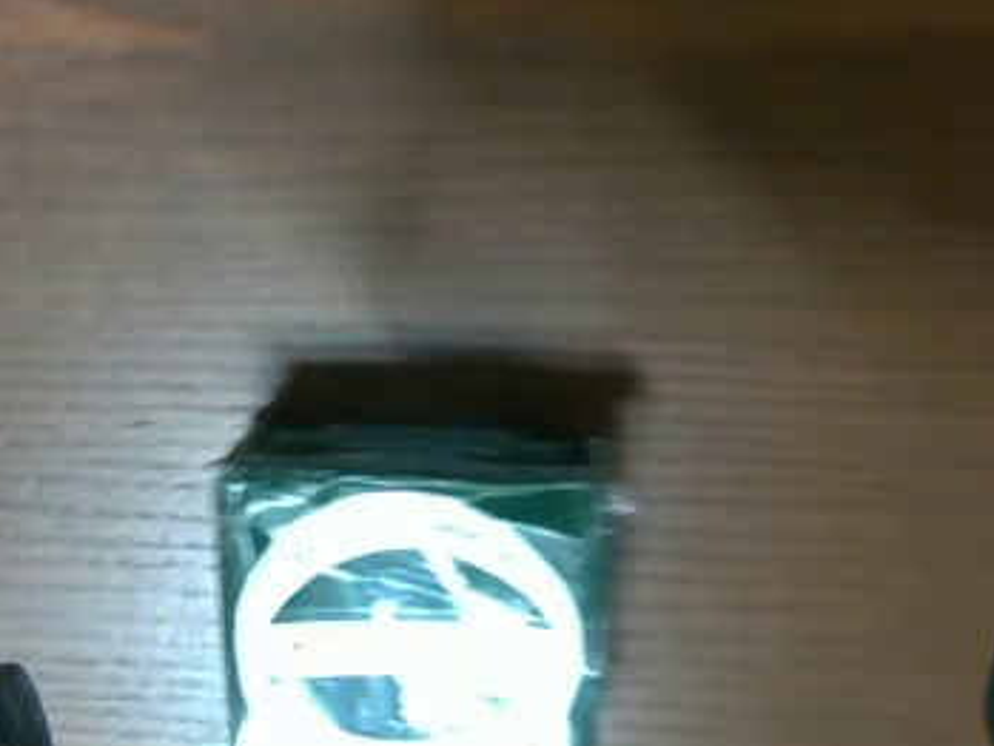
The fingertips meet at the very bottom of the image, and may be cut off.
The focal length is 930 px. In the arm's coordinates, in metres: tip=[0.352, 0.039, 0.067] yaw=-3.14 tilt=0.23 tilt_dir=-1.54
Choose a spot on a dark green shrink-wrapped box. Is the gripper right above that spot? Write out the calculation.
Dark green shrink-wrapped box: pixel (420, 474)
Going straight down, the gripper lands at: (493, 545)
Gap right in the image ≈ -0.011 m
Gap up in the image ≈ 0.010 m
Image right, in the arm's axes = (cos(yaw), sin(yaw)) = (cos(-3.14), sin(-3.14)) = (-1.000, -0.002)
Image up, in the arm's axes = (-sin(yaw), cos(yaw)) = (0.002, -1.000)
Move = gap right × image right + gap up × image up = -0.011 × (-1.000, -0.002) + 0.010 × (0.002, -1.000) = (0.011, -0.010) m
Goal = tip + move = (0.352, 0.039) + (0.011, -0.010) = (0.363, 0.029) m
Length of the move = √(0.011² + (-0.010)²) = 0.015 m
Lined up (within 0.02 m)? 0.015 < 0.02, so yes
